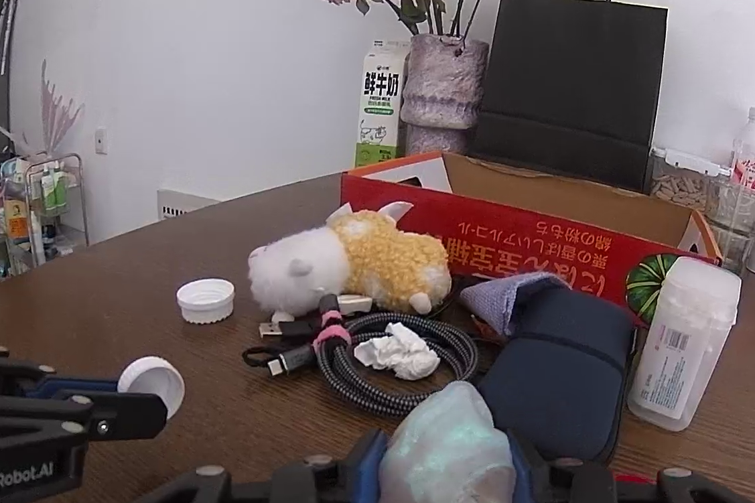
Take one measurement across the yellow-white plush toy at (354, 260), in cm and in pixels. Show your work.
Actual size ~ 13.1 cm
Opposite edges: (249, 265), (447, 256)
Apparent size = sqrt((447 - 249)**2 + (265 - 256)**2) = 198 px
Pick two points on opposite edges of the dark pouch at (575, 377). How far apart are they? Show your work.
Actual size ~ 6.9 cm
Opposite edges: (495, 360), (625, 388)
Apparent size = sqrt((625 - 495)**2 + (388 - 360)**2) = 133 px
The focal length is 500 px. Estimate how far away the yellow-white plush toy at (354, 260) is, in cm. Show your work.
Depth = focal length * actual size / apparent size = 500 * 13.1 / 198 = 33.1 cm
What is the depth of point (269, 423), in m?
0.230
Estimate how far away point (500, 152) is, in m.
0.703
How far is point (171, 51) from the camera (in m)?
1.045
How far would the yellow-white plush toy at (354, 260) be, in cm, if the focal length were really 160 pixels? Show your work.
Depth = focal length * actual size / apparent size = 160 * 13.1 / 198 = 10.6 cm
